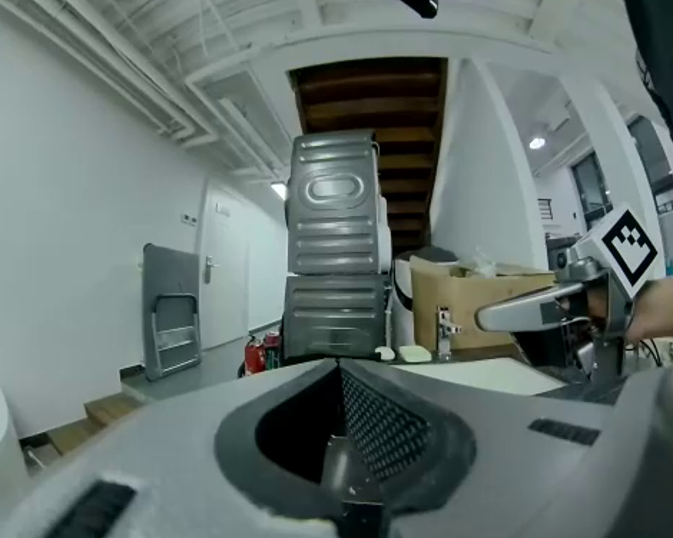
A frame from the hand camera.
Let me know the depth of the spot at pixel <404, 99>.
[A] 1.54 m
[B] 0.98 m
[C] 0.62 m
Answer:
[A] 1.54 m
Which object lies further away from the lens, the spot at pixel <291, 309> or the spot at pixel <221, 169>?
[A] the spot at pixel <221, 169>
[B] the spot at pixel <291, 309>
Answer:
[A] the spot at pixel <221, 169>
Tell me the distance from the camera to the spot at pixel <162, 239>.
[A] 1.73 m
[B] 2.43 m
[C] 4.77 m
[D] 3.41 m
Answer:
[A] 1.73 m
